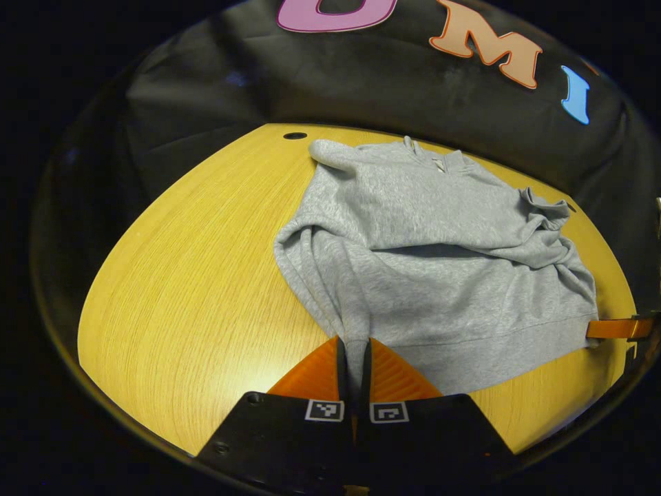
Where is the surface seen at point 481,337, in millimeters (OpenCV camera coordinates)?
(115, 80, 128)

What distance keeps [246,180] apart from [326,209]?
0.491 feet

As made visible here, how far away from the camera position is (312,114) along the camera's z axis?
46.1 centimetres

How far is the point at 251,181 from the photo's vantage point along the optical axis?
0.284 m

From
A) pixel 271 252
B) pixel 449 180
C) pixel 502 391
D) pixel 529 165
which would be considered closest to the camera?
pixel 502 391

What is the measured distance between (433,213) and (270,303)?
0.548ft

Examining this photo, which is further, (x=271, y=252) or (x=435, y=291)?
(x=271, y=252)

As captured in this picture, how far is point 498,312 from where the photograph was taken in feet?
0.453

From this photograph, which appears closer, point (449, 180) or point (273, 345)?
point (273, 345)

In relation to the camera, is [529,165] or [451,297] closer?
[451,297]

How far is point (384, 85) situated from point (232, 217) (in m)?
0.456

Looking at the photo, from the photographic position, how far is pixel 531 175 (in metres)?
0.423

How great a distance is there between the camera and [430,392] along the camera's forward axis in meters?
0.070

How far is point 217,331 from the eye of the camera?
0.475 feet

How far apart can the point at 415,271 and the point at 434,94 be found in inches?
19.37

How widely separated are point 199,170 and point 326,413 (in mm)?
409

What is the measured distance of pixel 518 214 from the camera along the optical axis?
0.217 metres

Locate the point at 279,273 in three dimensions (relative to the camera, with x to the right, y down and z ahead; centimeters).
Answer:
(-4.4, 2.5, 18.5)

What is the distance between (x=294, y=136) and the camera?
1.361 ft

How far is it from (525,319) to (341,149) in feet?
1.018

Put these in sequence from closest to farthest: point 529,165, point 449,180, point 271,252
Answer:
point 271,252 → point 449,180 → point 529,165

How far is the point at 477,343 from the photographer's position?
0.126 meters

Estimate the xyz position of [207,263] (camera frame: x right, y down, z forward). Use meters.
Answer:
(-0.119, 0.016, 0.188)
